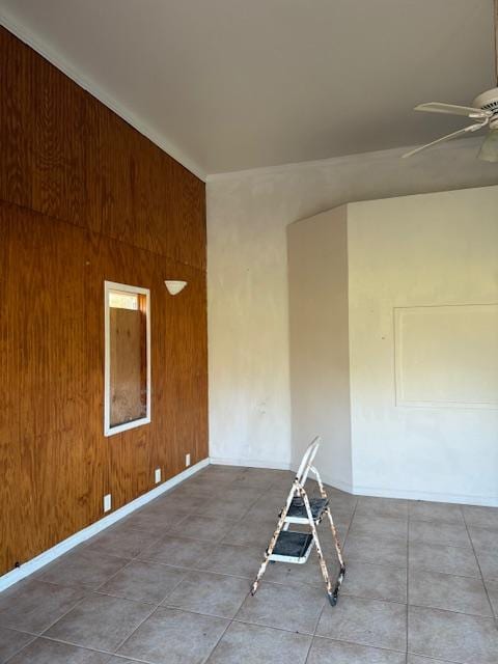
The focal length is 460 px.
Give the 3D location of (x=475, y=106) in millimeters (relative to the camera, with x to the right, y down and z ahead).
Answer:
(1173, -1167, 2396)

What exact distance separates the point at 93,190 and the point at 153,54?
107cm

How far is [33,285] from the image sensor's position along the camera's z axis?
9.95 ft

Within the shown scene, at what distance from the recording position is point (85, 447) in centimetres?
350

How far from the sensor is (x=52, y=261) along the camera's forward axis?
10.5ft

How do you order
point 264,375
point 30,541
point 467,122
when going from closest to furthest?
point 30,541
point 467,122
point 264,375

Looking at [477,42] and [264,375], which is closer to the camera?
[477,42]

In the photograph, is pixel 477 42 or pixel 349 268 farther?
pixel 349 268

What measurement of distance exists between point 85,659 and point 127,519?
1708 mm

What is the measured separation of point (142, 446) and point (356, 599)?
7.46 feet

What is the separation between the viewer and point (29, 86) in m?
3.03

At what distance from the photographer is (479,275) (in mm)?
4172

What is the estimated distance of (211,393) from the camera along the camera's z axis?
570cm

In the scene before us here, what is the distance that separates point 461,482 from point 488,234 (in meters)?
2.25

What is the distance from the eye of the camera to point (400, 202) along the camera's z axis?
14.4ft

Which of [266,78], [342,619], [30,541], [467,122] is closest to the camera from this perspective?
[342,619]

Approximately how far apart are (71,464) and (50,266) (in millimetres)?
1417

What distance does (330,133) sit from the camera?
459 centimetres

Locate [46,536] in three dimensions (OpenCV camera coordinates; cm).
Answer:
(-136, 138, 312)

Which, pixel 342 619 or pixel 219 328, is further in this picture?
pixel 219 328

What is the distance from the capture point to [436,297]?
4.28 meters

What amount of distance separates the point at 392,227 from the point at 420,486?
2.44 meters

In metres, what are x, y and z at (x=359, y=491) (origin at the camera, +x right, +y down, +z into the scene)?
(1.06, 1.53, 4.46)
